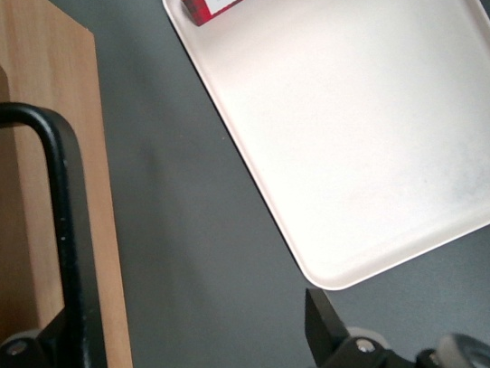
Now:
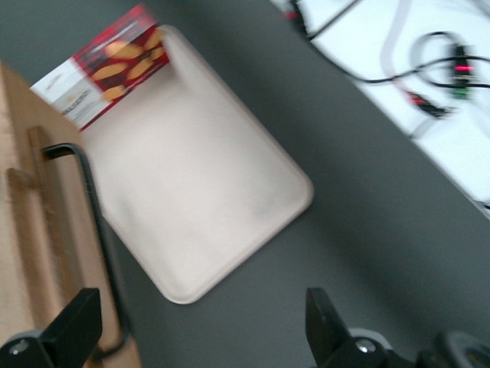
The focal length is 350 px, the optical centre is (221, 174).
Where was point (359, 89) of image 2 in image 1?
out of view
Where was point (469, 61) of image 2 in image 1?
out of view
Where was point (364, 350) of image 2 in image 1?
on the gripper
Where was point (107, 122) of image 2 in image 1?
[259, 7]
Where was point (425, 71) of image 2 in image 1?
out of view
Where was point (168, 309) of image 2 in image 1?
[301, 290]
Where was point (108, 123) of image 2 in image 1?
[260, 8]
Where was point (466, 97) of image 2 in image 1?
out of view
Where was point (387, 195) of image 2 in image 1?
out of view
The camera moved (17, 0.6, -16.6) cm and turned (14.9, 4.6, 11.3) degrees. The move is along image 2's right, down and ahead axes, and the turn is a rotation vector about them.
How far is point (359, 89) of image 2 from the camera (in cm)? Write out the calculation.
Same point in image 1: out of view, so can't triangulate
Depth by eye: about 55.9 cm
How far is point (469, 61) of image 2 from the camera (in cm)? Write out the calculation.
Same point in image 1: out of view, so can't triangulate
Depth by eye: about 55.8 cm
